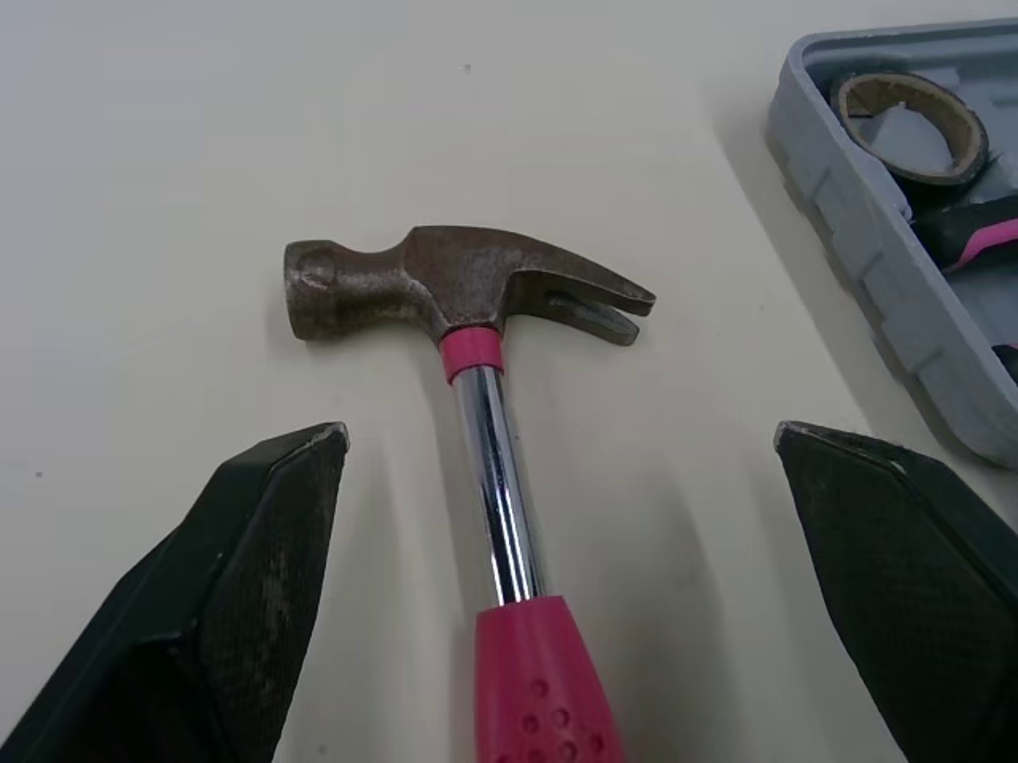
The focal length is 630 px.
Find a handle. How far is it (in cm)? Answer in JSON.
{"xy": [543, 711], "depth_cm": 9.2}
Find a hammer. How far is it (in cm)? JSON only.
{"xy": [454, 282], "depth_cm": 12.7}
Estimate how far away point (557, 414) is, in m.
0.13
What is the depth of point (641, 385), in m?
0.14
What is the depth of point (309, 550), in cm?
8.4
